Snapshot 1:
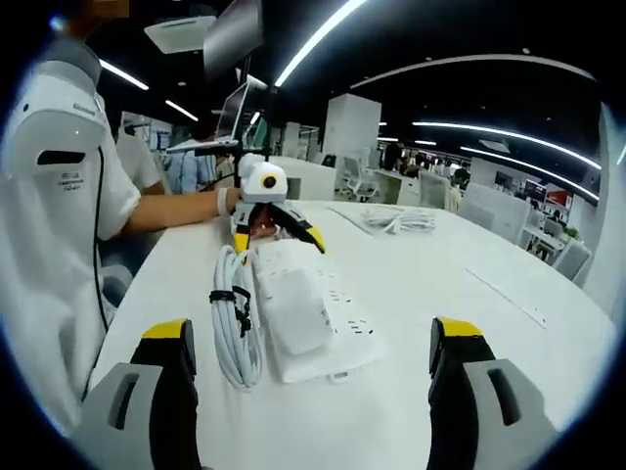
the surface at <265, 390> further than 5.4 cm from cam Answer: Yes.
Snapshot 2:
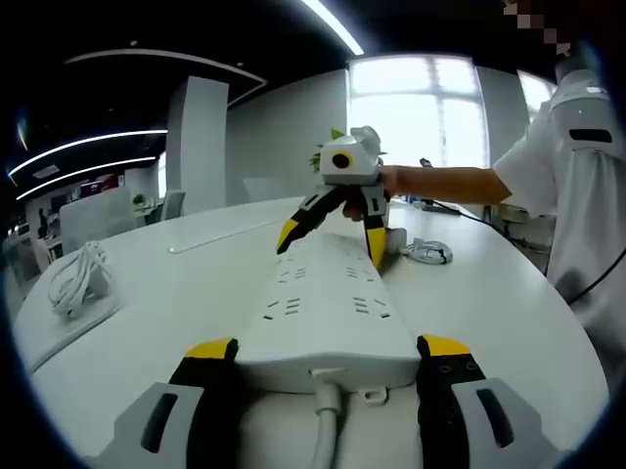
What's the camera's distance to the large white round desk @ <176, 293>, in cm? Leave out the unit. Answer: 16.3
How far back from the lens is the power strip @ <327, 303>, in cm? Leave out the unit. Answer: 10.6
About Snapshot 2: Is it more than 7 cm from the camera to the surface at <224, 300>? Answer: Yes.
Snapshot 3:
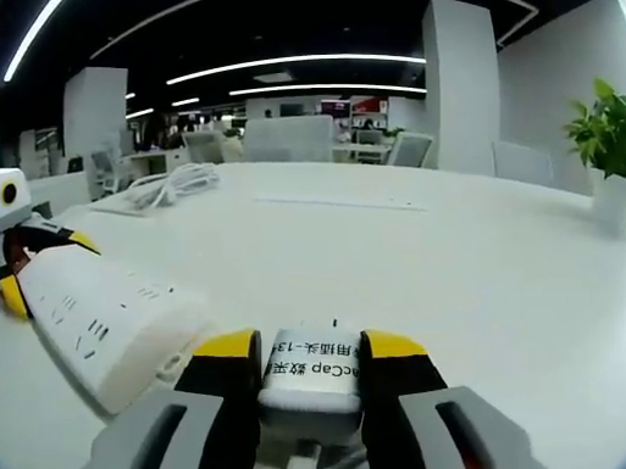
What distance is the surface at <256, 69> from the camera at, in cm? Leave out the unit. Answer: 441.2
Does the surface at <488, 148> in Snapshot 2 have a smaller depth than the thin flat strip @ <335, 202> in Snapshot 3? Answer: No.
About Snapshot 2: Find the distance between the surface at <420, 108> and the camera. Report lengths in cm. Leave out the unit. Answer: 187.8
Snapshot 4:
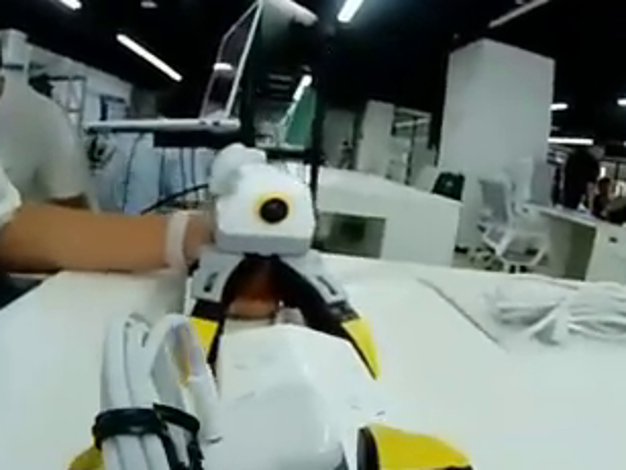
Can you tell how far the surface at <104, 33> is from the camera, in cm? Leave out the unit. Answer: 490.7
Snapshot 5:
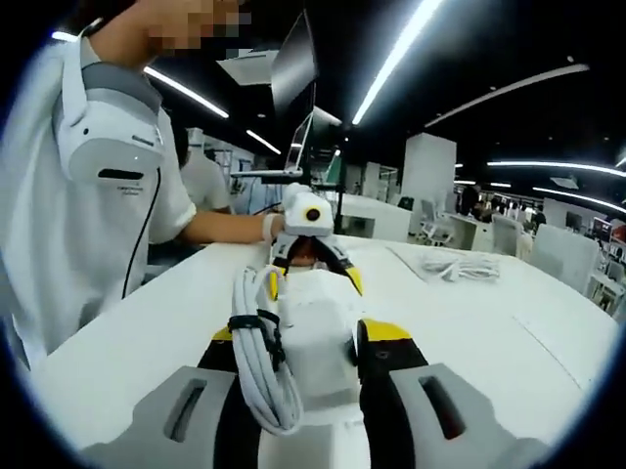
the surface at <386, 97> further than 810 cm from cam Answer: No.
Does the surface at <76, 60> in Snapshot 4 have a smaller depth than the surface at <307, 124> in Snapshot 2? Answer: No.
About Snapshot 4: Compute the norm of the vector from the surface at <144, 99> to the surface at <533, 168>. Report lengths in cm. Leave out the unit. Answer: 497.9
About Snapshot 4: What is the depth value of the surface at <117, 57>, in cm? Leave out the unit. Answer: 528.4
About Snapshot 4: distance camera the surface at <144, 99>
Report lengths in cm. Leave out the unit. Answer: 548.9
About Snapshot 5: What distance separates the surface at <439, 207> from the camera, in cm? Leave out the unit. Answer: 361.4
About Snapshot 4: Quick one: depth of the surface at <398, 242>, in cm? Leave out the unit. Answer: 224.5
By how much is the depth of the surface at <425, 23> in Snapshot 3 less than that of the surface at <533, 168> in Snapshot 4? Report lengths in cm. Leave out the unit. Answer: 168.0
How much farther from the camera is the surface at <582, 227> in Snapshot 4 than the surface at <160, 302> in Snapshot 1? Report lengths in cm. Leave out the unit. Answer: 289.6
